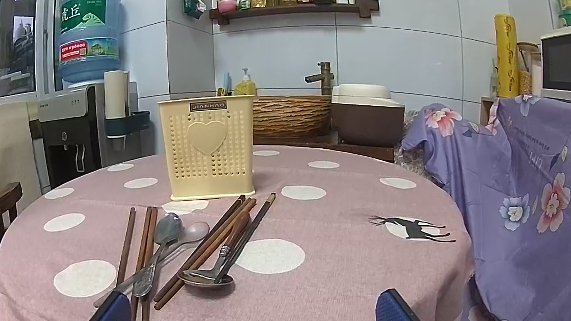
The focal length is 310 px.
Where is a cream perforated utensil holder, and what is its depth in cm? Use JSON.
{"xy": [206, 133], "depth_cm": 43.1}
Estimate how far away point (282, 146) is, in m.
0.868
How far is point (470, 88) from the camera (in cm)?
103.0
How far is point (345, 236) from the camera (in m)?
0.331
